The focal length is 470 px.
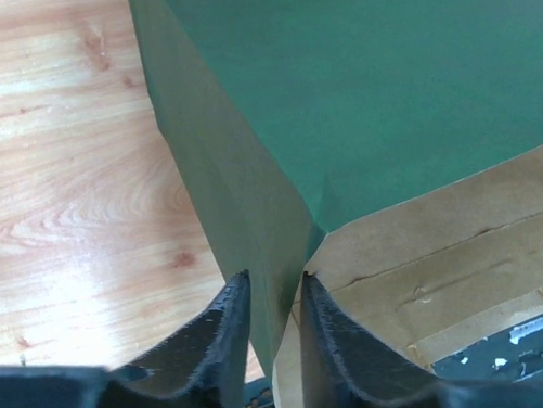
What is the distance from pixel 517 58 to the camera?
7.03 inches

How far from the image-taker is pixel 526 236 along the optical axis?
0.276m

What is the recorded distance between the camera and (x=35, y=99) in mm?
341

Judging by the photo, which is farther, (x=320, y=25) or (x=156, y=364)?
(x=320, y=25)

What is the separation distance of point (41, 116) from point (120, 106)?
56 mm

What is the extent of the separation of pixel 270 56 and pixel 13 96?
0.235 m

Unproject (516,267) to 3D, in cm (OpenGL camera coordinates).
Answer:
(13.9, -3.6, -26.0)

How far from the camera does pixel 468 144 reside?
0.148 meters

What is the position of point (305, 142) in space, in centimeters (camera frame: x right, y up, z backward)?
(1.1, 2.0, -15.2)

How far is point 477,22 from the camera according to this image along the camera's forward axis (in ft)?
0.658

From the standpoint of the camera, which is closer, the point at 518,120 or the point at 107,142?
the point at 518,120

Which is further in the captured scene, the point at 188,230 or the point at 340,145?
the point at 188,230

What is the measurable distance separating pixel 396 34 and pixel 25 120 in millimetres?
269

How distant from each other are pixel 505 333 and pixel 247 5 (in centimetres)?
41.2

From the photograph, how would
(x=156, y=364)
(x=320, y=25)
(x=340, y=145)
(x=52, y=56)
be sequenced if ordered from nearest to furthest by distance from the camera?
(x=156, y=364)
(x=340, y=145)
(x=320, y=25)
(x=52, y=56)

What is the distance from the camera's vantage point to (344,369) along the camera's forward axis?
75 mm

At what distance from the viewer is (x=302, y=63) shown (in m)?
0.187

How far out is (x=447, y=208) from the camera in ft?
0.989

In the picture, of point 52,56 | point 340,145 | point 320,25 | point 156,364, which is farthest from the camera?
point 52,56

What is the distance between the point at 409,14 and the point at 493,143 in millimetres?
91

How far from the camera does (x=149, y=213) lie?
365mm

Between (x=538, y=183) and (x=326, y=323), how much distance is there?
0.268 metres

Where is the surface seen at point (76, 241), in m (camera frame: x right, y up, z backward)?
(-0.146, -0.028, -0.351)
